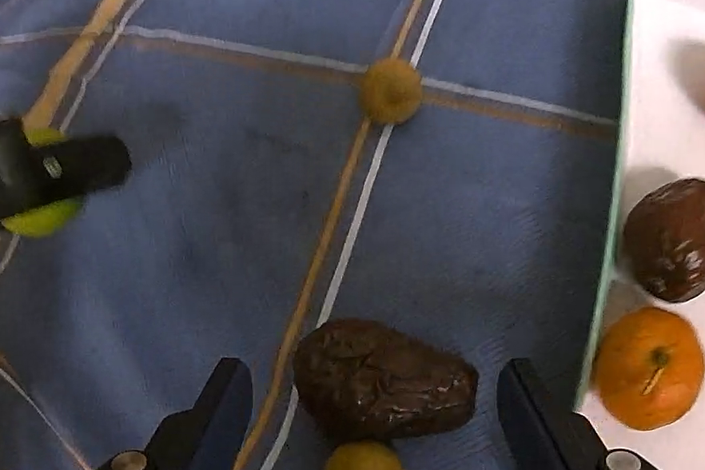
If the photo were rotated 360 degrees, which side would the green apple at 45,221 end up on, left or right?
Left.
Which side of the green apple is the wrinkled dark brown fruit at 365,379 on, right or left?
Right.
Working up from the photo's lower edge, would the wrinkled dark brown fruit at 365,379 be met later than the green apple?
No.
